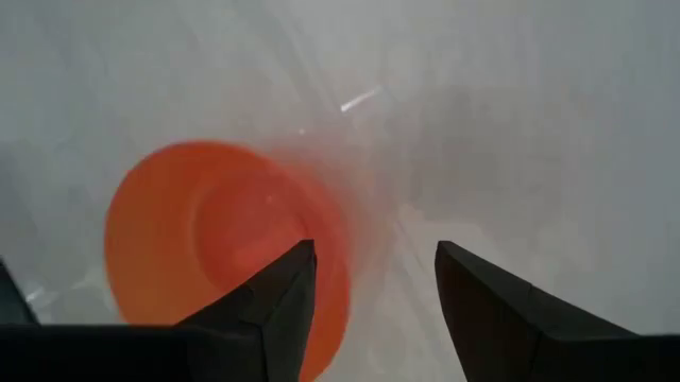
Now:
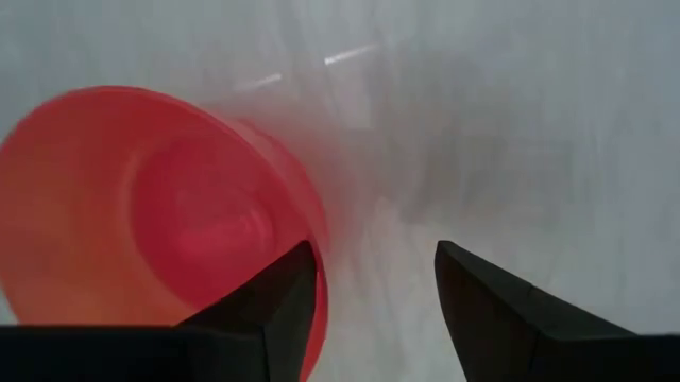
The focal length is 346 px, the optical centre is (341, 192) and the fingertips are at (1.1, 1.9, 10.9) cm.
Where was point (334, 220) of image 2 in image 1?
[355, 228]
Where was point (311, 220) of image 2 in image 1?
[335, 229]
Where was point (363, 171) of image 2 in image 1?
[376, 183]
